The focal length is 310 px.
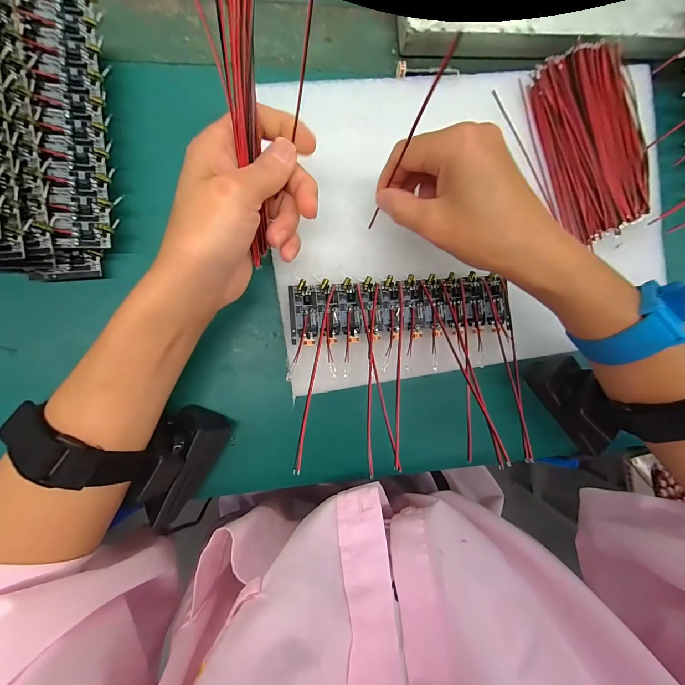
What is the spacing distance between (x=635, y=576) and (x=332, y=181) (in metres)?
0.316

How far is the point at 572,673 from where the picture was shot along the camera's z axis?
14.6 centimetres

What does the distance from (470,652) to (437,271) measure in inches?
8.51

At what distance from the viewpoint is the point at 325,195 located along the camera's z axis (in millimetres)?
225

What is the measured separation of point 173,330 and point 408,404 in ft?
0.601

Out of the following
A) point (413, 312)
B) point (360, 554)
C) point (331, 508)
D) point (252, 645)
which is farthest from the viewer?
point (413, 312)

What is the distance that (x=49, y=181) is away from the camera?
0.622ft

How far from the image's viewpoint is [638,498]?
0.207 meters

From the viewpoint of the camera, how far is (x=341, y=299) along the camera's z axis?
225 mm

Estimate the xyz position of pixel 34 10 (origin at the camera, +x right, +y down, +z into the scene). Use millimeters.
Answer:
(-187, -201, 190)

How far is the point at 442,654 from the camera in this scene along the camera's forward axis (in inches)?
6.07

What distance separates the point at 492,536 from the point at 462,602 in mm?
73

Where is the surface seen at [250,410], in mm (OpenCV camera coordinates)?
(-68, 50, 232)

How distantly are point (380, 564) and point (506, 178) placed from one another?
218mm

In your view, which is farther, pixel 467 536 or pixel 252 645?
pixel 467 536

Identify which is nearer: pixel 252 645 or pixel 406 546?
pixel 252 645

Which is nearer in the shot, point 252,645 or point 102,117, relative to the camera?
point 252,645

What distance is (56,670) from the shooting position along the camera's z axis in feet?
0.442

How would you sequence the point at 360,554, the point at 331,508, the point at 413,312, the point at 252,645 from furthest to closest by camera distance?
the point at 413,312
the point at 331,508
the point at 360,554
the point at 252,645

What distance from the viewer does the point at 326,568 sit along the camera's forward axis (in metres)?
0.177

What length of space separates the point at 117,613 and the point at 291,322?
0.194m

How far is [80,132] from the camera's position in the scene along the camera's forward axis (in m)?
0.196

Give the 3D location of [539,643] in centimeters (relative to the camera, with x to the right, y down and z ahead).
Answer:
(9.8, 15.0, 15.6)
